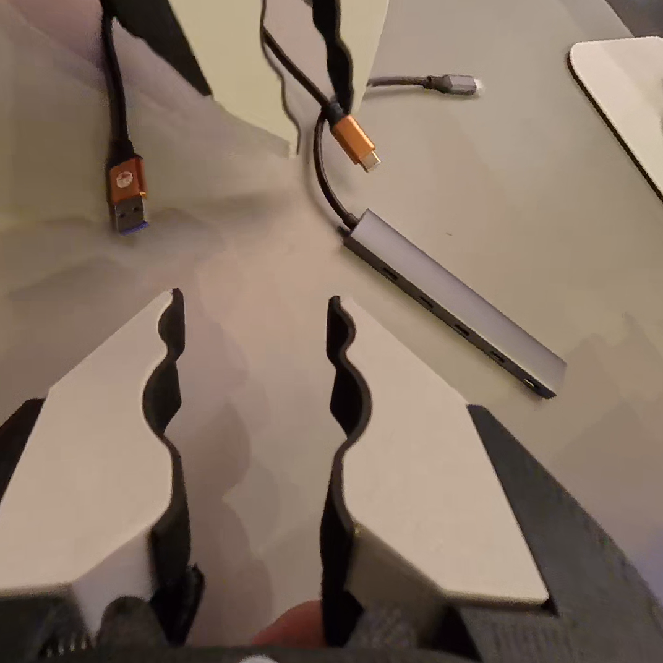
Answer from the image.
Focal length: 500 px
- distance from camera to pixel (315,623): 16.0 centimeters
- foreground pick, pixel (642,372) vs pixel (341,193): Pixel (341,193)
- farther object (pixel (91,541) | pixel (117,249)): Pixel (117,249)
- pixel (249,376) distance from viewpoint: 18.6 centimeters
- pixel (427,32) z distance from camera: 33.5 centimeters
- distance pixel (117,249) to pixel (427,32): 26.1 centimeters
